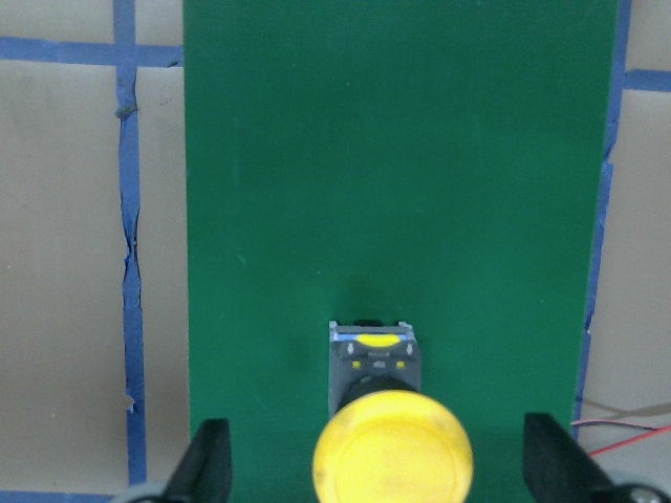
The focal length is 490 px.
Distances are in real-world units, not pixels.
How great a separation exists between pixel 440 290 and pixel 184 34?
12.8 cm

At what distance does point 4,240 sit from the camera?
249mm

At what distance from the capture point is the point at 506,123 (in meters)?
0.175

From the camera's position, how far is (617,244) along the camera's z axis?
0.253 meters

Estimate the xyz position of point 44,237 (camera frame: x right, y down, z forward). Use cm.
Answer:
(-15.0, -0.7, 24.9)

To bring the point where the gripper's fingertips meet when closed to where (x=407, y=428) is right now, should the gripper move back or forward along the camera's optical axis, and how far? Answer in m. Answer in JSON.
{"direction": "back", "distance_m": 0.023}

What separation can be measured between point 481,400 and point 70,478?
0.230 meters

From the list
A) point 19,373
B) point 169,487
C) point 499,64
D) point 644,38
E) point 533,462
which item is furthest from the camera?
point 19,373

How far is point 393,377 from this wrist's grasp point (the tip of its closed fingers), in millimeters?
17

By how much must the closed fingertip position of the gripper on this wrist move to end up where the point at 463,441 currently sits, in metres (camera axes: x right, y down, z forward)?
(0.025, -0.002, -0.017)

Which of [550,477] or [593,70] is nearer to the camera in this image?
[550,477]

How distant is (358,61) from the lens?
0.169 m

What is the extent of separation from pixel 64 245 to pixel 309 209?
0.492ft

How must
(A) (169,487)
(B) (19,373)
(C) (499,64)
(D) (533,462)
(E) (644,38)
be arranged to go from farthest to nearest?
(B) (19,373)
(E) (644,38)
(C) (499,64)
(D) (533,462)
(A) (169,487)

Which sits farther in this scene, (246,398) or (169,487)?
(246,398)

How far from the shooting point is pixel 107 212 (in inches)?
9.73

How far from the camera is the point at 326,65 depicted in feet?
0.554

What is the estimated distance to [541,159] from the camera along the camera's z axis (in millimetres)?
177

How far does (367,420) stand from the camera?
138 millimetres

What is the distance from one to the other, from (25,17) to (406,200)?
205 mm

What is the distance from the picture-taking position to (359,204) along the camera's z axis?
177mm

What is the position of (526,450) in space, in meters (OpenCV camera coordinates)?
(0.056, 0.059, 0.144)

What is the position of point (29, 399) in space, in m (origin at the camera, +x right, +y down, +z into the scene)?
(-0.167, 0.080, 0.263)

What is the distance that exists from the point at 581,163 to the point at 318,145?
96 mm

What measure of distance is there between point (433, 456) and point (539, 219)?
95 millimetres

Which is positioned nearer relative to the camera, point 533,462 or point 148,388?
point 533,462

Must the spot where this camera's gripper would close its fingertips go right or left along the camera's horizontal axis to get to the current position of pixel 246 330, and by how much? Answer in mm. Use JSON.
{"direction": "left", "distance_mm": 46}
